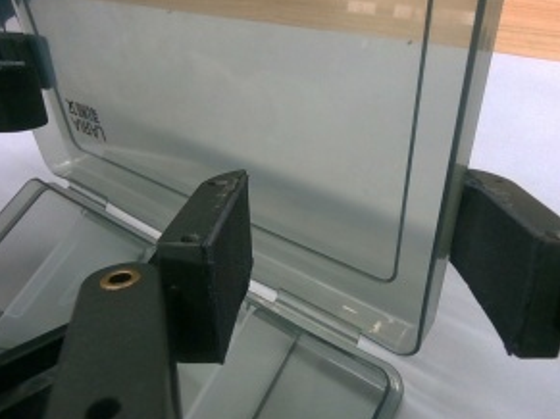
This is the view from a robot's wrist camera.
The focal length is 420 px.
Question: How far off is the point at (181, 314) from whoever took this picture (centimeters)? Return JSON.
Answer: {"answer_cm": 7.8}

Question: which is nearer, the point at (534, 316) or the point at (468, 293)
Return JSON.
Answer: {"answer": "point at (534, 316)"}

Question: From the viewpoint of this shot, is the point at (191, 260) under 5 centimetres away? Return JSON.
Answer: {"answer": false}

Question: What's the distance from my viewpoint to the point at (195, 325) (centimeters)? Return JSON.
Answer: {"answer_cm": 7.8}

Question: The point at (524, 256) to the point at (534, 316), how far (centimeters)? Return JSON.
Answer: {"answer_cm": 1.1}

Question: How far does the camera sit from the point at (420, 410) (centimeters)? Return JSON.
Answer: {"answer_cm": 14.0}

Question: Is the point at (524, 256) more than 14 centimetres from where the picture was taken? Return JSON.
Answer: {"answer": false}

